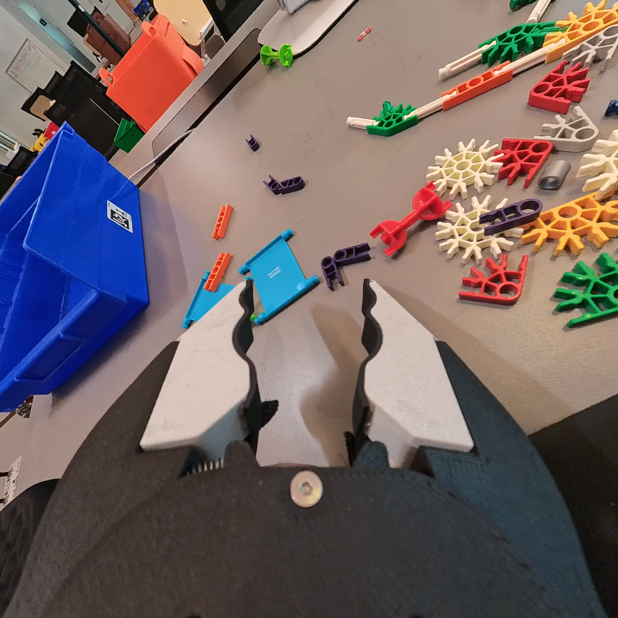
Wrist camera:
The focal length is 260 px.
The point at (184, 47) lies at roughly 132.6 cm from the camera.
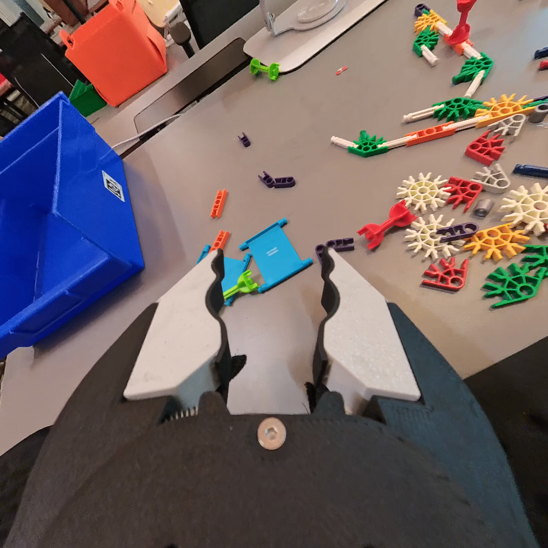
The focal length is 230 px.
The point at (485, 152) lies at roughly 18.4 cm from the camera.
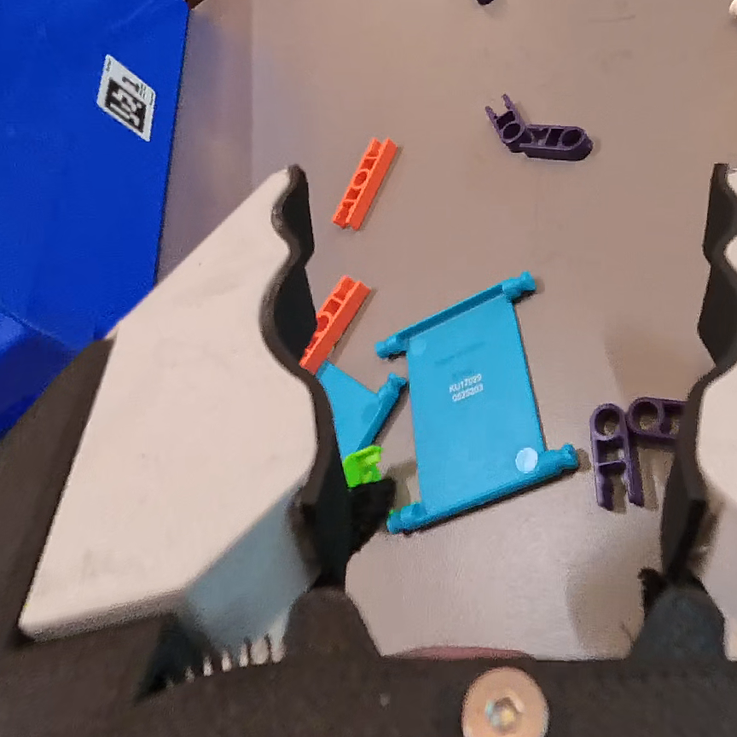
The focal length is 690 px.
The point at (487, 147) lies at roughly 22.9 cm from the camera.
